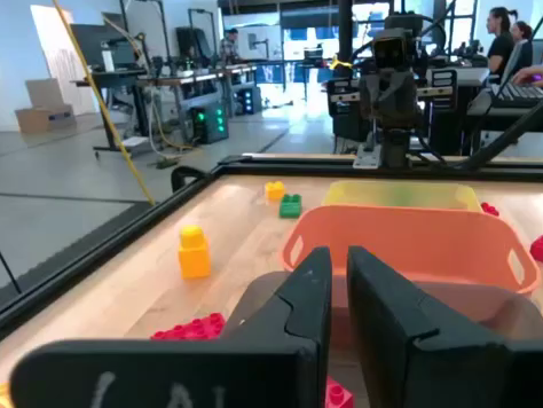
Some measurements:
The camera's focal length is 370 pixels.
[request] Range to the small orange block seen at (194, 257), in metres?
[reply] Roughly 0.424 m
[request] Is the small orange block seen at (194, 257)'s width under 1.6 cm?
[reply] No
